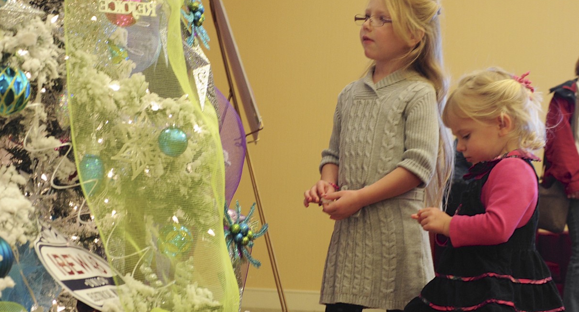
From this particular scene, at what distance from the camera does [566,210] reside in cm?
345

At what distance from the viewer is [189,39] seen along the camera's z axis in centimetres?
152

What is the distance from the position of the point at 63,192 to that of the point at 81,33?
301 mm

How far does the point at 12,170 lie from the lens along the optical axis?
1170 millimetres

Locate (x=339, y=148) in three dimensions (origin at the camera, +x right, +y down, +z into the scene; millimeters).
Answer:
(129, -19, 1749)

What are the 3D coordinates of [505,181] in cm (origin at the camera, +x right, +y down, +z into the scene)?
(42, 5, 133)

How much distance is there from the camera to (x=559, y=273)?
392 centimetres

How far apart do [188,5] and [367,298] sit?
31.8 inches

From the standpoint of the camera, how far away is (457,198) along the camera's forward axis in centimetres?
179

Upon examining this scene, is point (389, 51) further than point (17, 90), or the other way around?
point (389, 51)

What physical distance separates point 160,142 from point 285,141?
3701 mm

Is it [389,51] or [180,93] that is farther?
[389,51]

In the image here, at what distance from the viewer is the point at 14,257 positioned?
1.10 m

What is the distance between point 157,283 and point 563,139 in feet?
9.07

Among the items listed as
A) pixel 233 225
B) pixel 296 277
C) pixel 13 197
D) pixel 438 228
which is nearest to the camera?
pixel 13 197

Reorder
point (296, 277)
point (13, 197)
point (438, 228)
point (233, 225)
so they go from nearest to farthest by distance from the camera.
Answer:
1. point (13, 197)
2. point (438, 228)
3. point (233, 225)
4. point (296, 277)

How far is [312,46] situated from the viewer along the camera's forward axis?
493cm

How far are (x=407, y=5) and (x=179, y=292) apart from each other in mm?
918

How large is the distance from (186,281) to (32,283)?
0.93ft

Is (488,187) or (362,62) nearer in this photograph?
(488,187)

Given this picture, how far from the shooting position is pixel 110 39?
1210mm

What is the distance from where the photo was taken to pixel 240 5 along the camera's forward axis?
500 centimetres

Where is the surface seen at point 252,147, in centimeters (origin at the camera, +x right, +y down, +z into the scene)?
(-27, -6, 489)
